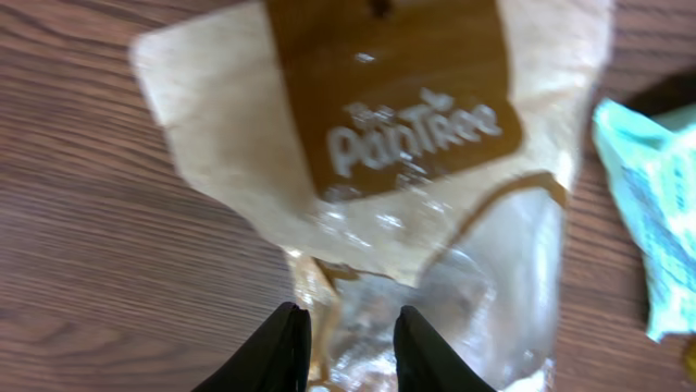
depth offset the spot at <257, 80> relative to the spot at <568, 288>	-0.031 metres.
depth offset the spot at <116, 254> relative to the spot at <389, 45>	0.049 metres.
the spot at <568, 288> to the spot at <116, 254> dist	0.218 metres.
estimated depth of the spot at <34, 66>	0.138 metres.
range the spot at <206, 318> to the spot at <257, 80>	0.126 metres.
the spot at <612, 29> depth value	0.123 metres.
